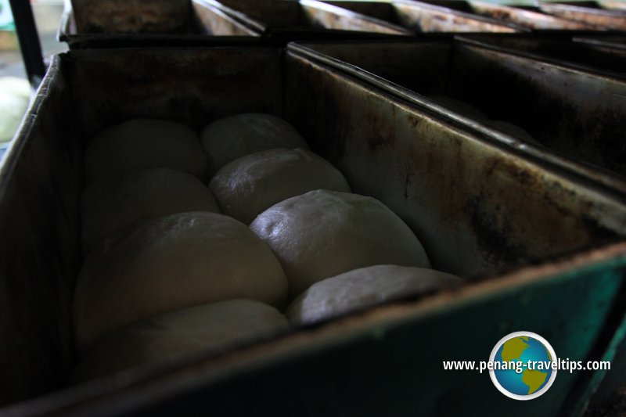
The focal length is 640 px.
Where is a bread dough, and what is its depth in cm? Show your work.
Position in the image: (181, 336)
Opposite edges: (78, 364), (278, 312)
Span in the image = √((278 − 78)² + (364 − 312)²) = 207 px
Physical span ≈ 10.0 cm
Distance = focal length × physical span ÷ span in the image = 640 × 10.0 ÷ 207 = 30.9 cm
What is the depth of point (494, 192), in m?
0.352
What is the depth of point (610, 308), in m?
0.262
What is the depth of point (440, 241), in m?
0.407
